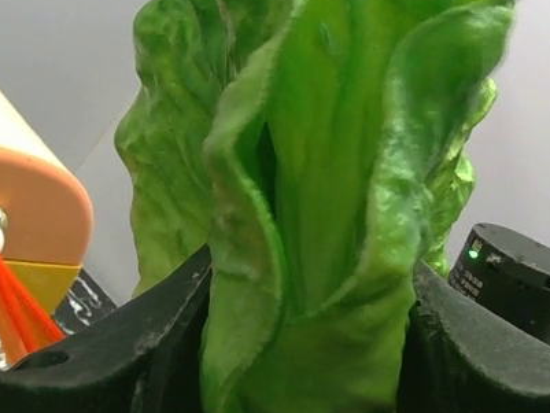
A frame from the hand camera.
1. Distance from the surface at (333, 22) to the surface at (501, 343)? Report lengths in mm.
53 mm
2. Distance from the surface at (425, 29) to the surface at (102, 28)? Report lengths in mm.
761 mm
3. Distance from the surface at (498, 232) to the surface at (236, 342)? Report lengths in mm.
218 mm
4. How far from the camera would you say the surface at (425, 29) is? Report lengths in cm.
8.7 cm
